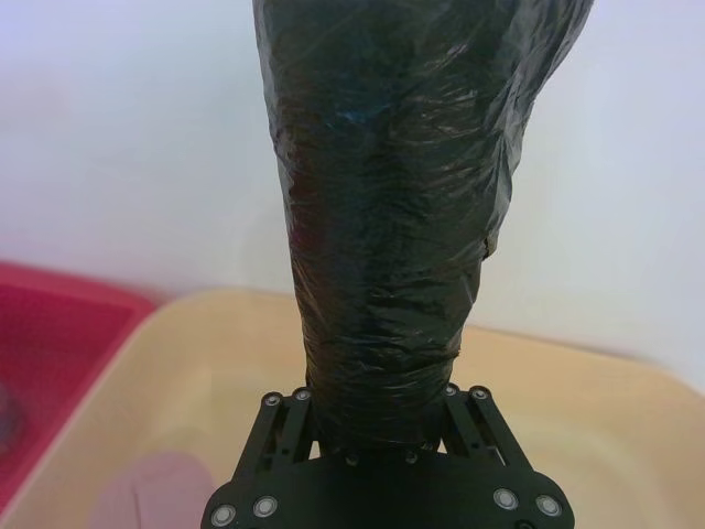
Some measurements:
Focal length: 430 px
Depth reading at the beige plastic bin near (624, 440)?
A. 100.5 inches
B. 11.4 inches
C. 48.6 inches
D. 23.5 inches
B.
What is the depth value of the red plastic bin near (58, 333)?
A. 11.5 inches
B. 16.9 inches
A.
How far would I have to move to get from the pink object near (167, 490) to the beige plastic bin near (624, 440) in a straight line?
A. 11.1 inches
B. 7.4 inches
A.
